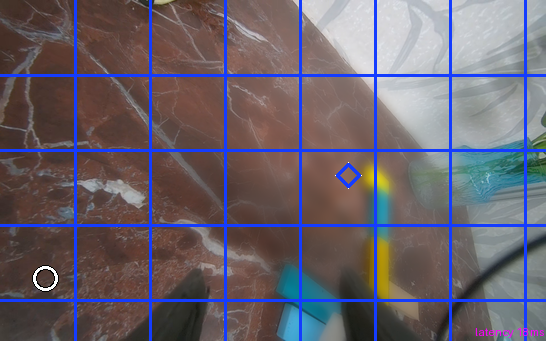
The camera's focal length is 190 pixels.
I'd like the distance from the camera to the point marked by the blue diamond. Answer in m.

0.347 metres

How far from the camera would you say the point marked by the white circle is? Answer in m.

0.129 metres

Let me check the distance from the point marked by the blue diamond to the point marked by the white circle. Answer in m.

0.369 metres

